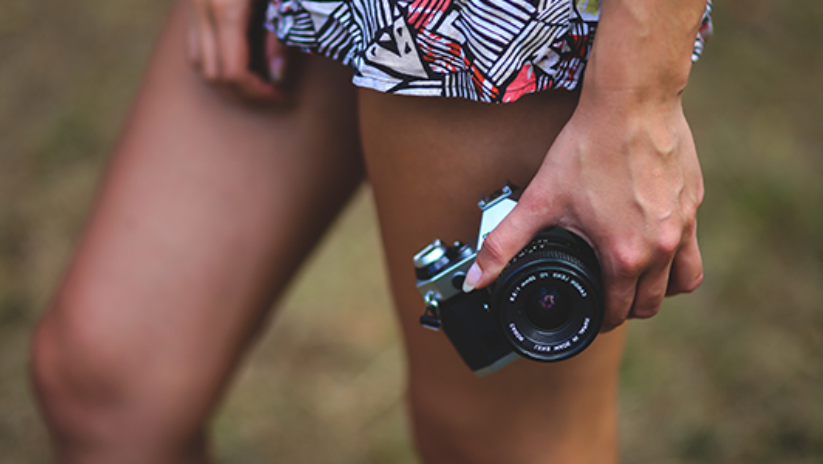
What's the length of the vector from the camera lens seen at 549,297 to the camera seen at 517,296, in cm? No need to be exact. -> approximately 2cm
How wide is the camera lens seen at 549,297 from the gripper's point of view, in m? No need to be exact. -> approximately 0.06m
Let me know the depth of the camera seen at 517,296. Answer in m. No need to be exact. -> approximately 0.54m
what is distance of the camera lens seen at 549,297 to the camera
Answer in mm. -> approximately 549mm
